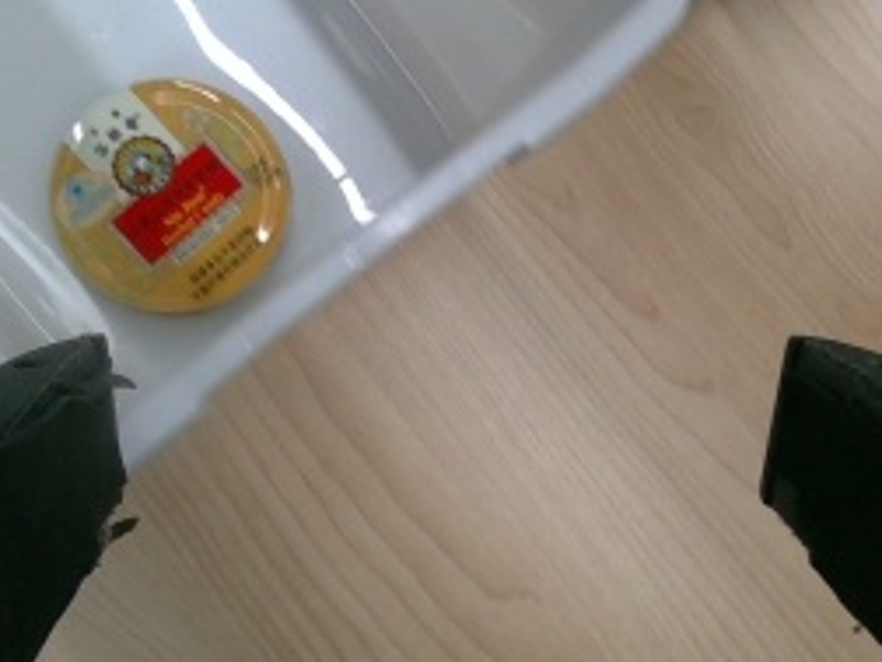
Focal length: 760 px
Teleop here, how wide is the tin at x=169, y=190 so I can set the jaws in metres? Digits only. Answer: 0.066
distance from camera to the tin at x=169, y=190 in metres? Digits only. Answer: 0.219
